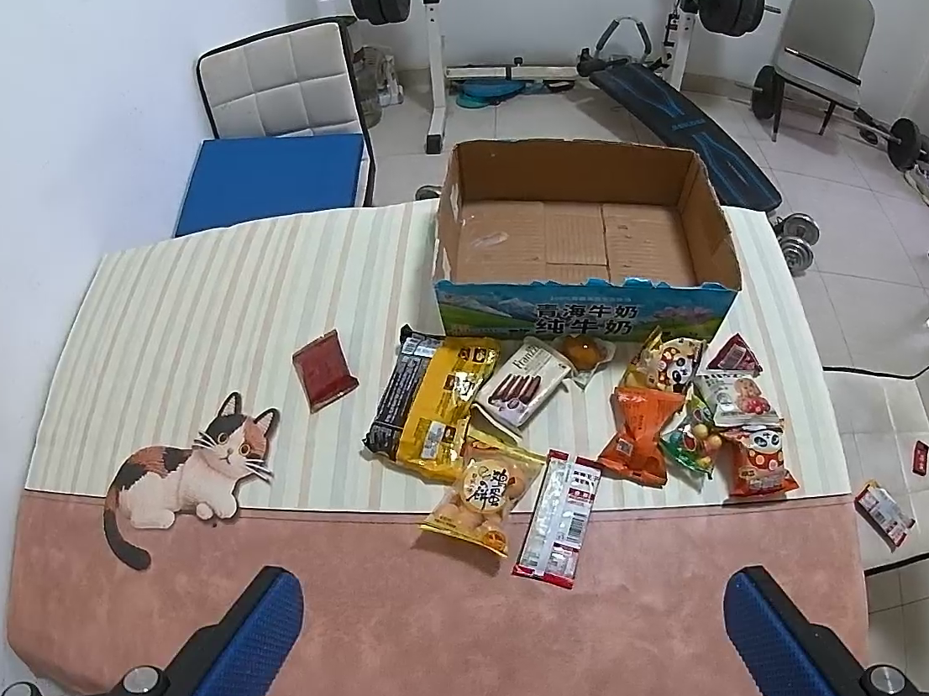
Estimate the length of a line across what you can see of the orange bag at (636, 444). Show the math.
Real size ≈ 10.3 cm
Edge pixels: (629, 480), (649, 388)
Size in pixels = √((649 - 629)² + (480 - 388)²) = 94 px
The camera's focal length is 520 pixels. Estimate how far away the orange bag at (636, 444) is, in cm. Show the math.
Distance = focal length × real size / size in pixels = 520 × 10.3 / 94 = 57.0 cm
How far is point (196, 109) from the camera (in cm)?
93.6
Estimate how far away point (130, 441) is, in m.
0.57
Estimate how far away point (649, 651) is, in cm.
46.9
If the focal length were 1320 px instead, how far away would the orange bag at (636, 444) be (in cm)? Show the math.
Distance = focal length × real size / size in pixels = 1320 × 10.3 / 94 = 144.6 cm
